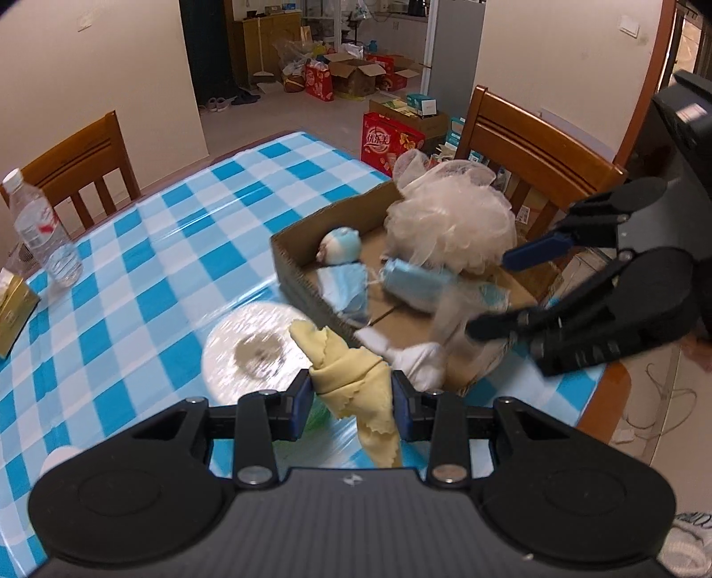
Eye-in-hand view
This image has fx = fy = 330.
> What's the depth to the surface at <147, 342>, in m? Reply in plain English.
The distance between the lens and the surface at <147, 342> is 0.348 m.
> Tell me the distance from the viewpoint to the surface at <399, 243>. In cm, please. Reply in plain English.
From the lens, the surface at <399, 243> is about 35.8 cm away.
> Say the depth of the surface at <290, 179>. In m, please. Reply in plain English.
From the lens, the surface at <290, 179> is about 0.546 m away.
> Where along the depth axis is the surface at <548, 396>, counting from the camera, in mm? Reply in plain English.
The depth of the surface at <548, 396> is 317 mm.
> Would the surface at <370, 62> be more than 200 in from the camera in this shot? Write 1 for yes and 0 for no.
0
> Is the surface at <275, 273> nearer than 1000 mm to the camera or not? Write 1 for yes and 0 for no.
1
